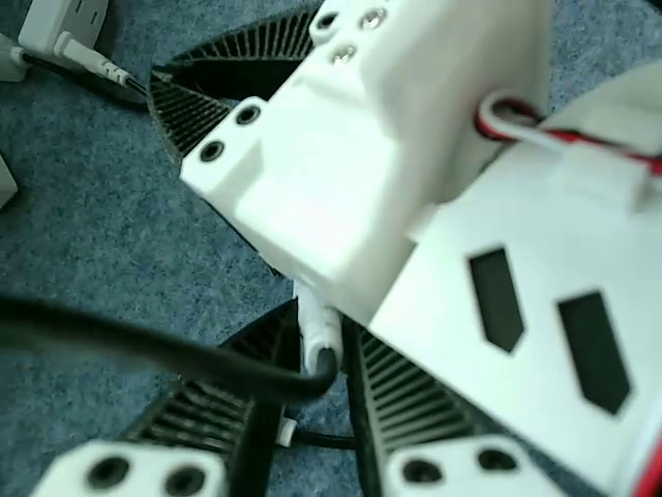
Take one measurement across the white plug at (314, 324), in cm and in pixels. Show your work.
True size ≈ 1.1 cm
Opposite edges: (299, 327), (340, 321)
Size in the image = sqrt((340 - 299)^2 + (327 - 321)^2) = 41 px
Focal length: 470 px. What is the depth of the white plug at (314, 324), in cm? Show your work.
Distance = focal length * true size / size in the image = 470 * 1.1 / 41 = 12.6 cm
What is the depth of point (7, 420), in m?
0.27
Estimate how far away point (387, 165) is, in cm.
9.5
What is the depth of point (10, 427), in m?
0.27
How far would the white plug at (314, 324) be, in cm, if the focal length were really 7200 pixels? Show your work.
Distance = focal length * true size / size in the image = 7200 * 1.1 / 41 = 193.2 cm
